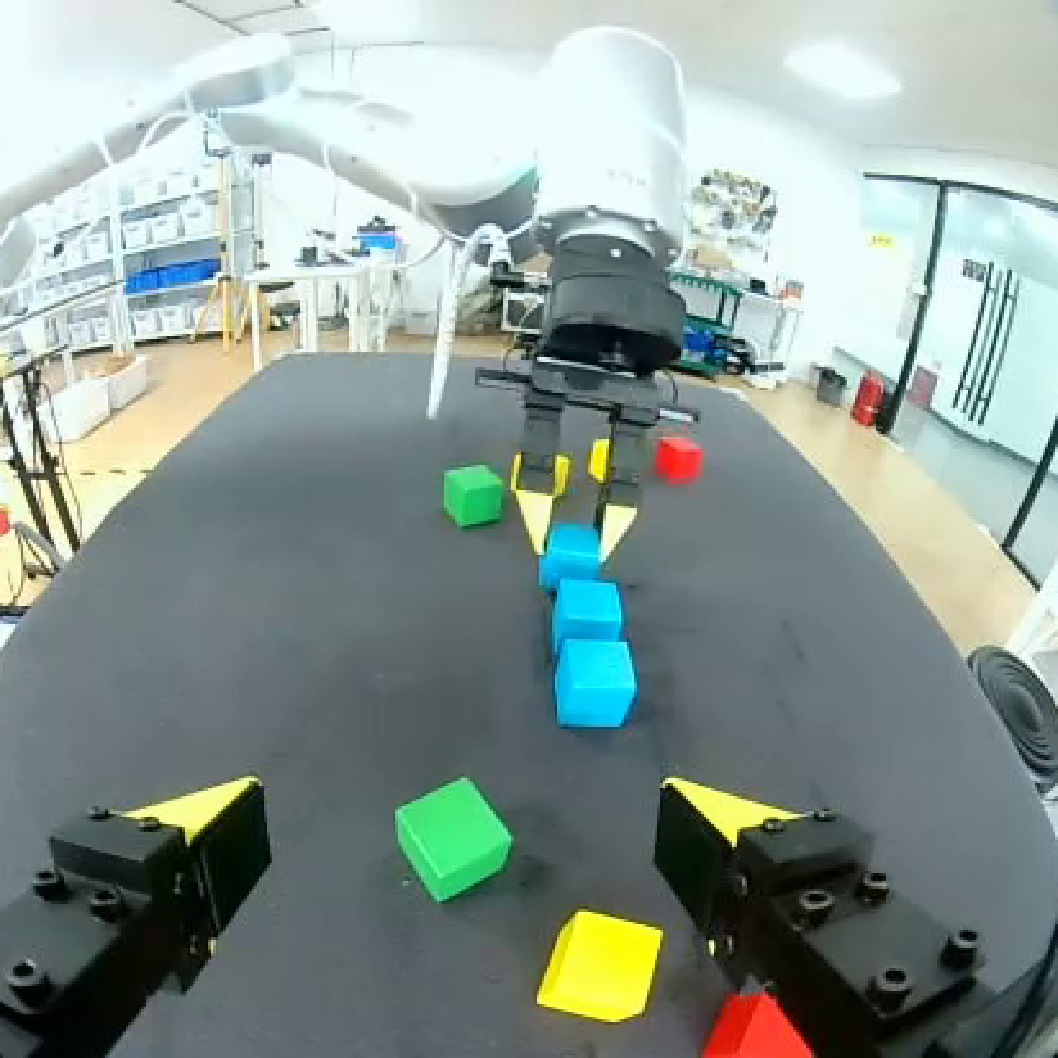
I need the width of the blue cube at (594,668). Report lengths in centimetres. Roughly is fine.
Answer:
4
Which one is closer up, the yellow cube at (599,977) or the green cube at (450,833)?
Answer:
yellow cube
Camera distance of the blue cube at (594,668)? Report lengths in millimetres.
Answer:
236
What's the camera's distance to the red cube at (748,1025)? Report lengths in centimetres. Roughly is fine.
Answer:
12
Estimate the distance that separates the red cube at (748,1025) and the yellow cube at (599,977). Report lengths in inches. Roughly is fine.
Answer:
2
